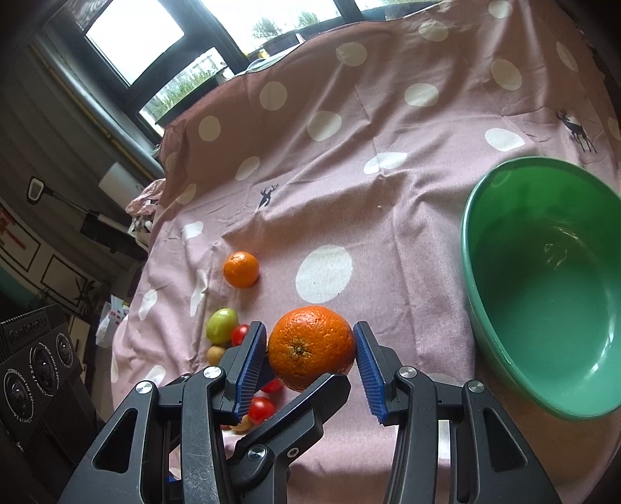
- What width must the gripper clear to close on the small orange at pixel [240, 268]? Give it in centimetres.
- Best guess: 5 centimetres.
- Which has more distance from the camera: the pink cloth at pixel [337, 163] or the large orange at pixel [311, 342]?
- The pink cloth, by depth.
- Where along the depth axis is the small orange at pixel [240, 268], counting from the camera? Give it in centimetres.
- The camera is 28 centimetres from the small orange at pixel [240, 268].
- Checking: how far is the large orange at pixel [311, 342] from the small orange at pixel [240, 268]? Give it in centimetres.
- 20 centimetres or so.
